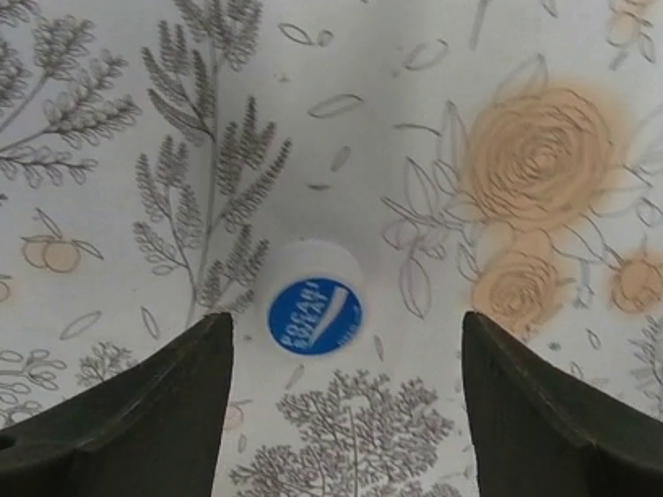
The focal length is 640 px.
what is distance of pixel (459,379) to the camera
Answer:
20.1 cm.
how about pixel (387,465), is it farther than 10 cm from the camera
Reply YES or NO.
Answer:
YES.
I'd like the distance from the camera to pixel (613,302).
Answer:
19.4 cm.
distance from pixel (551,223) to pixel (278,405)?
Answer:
9.8 cm.
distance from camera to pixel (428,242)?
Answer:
17.6 cm.
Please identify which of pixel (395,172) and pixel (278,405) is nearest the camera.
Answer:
Pixel (395,172).
